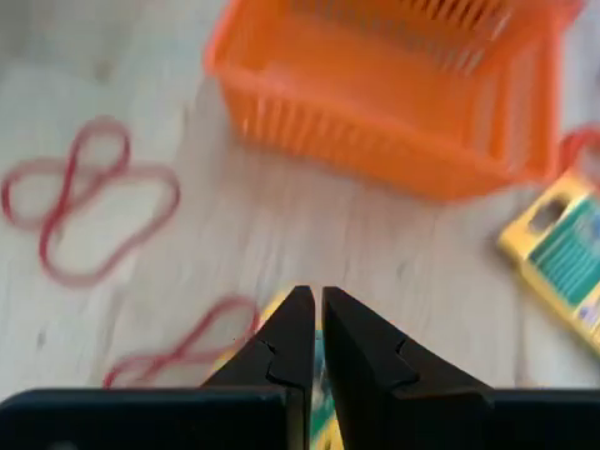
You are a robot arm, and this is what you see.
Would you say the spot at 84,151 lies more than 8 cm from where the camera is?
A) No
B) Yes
B
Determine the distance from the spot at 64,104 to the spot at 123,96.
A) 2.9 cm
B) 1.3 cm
A
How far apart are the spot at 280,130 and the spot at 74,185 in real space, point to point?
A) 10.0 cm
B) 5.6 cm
A
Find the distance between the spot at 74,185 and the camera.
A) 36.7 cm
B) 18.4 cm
B
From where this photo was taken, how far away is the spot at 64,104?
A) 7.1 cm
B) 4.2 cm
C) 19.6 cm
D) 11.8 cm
C
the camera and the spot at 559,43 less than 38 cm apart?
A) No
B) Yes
B
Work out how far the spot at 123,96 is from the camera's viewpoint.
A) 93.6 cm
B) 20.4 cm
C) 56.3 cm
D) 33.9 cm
B
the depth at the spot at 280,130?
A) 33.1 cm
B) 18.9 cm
B
